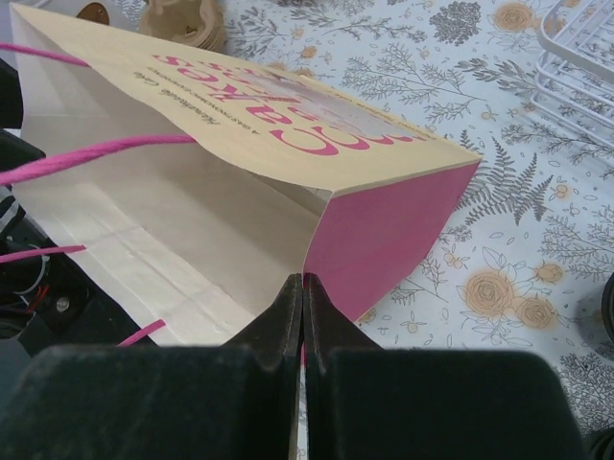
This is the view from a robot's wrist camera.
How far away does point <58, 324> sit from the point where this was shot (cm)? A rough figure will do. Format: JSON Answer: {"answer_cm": 47}
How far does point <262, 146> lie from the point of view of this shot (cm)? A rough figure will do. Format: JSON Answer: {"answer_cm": 14}
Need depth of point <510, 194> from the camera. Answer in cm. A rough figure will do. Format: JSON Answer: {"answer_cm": 37}
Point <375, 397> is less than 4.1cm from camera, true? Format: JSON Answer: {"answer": true}
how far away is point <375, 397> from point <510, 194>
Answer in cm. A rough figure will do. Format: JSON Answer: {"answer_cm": 40}
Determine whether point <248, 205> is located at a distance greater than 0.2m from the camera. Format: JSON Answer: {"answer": true}
